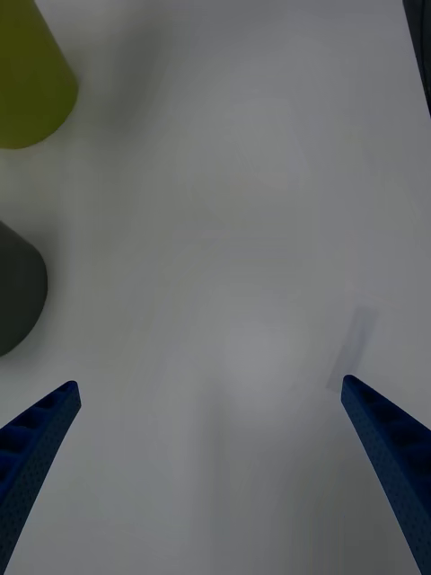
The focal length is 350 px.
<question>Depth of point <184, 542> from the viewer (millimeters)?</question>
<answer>Somewhere near 298 mm.</answer>
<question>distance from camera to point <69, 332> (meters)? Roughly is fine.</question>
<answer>I'd say 0.39 m.</answer>
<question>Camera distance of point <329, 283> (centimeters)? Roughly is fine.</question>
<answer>Maybe 35 cm.</answer>
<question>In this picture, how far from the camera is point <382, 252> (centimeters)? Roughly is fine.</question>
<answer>Estimated at 35 cm.</answer>
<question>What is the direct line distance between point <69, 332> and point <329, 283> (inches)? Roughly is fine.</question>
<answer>The distance is about 11 in.</answer>
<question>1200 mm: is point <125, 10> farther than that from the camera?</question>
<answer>no</answer>
